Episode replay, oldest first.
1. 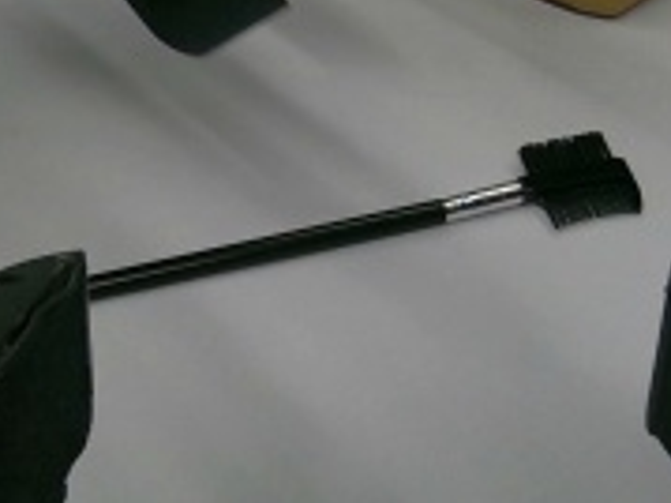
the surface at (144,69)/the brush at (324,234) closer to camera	The brush at (324,234).
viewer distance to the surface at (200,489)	162 mm.
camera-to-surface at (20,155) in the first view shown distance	222 mm.
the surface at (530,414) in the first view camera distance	170 mm.
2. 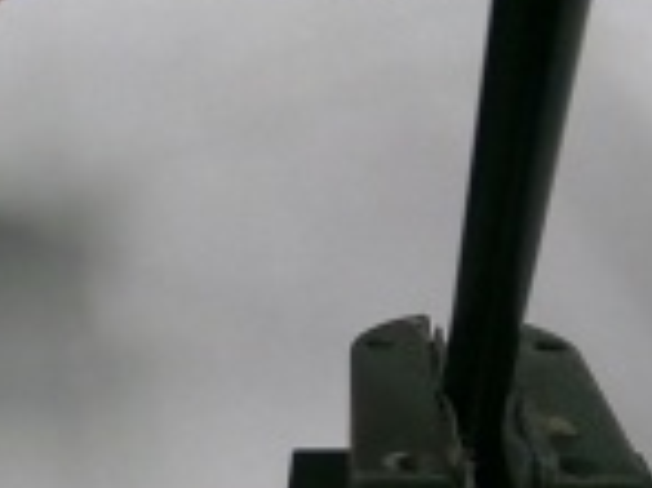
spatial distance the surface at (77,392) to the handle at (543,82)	200 mm.
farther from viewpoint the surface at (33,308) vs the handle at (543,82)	The surface at (33,308).
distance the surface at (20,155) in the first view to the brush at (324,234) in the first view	91 mm.
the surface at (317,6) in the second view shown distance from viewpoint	337 mm.
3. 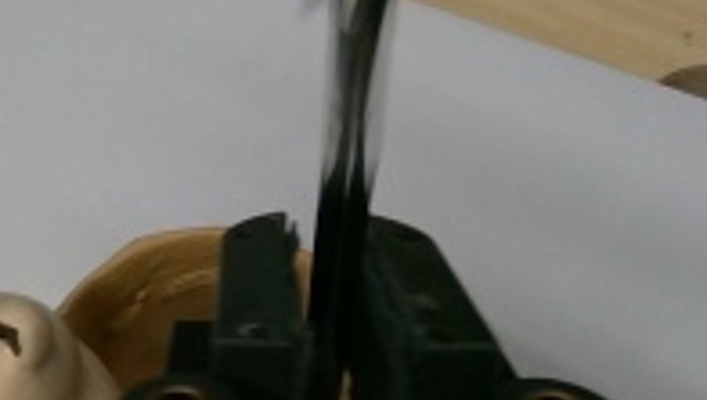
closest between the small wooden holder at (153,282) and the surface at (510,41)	The small wooden holder at (153,282).
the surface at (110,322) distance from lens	140 mm.
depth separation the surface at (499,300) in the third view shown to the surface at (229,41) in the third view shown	62 mm.
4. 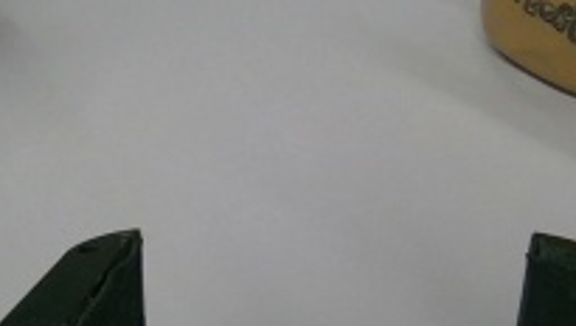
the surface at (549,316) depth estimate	91 mm.
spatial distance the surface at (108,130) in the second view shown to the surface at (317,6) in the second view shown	82 mm.
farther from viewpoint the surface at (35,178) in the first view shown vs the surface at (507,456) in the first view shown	The surface at (35,178) in the first view shown.
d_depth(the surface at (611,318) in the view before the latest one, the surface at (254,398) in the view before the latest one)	138 mm.
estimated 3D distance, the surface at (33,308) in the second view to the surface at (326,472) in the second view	199 mm.
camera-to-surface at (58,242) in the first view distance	203 mm.
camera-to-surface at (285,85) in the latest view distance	265 mm.
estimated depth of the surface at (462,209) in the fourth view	205 mm.
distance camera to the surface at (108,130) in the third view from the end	323 mm.
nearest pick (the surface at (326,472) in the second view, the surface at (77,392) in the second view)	The surface at (326,472) in the second view.
